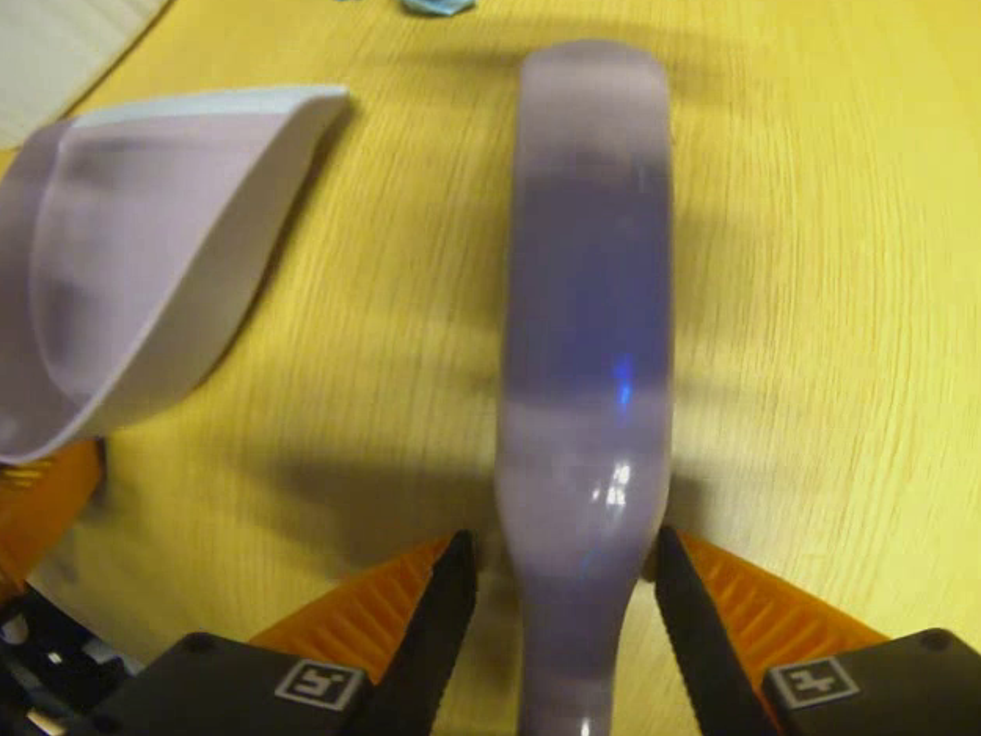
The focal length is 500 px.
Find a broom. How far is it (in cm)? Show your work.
Pixel: (584, 294)
Endpoints: (497, 459), (668, 469)
Size in the image = √((668 − 497)² + (469 − 459)²) = 171 px
Actual size ≈ 3.9 cm
Depth = focal length × actual size ÷ size in the image = 500 × 3.9 ÷ 171 = 11.4 cm
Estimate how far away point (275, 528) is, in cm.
14.6
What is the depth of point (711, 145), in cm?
14.6
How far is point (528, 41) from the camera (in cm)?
14.9
